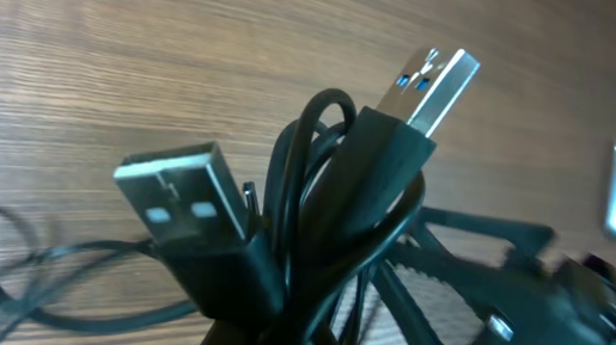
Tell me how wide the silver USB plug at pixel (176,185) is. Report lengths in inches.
0.7 inches.
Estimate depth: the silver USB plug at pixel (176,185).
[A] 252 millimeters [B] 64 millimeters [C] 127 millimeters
B
